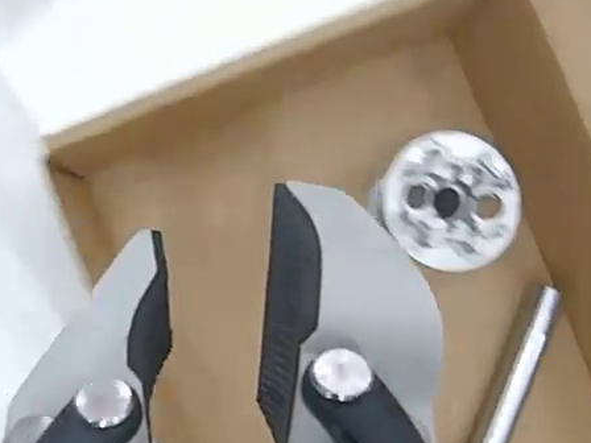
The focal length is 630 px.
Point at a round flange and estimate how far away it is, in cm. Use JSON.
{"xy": [446, 198], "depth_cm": 26.5}
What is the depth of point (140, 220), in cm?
30.9
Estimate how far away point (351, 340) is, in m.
0.092
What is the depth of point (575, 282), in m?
0.307
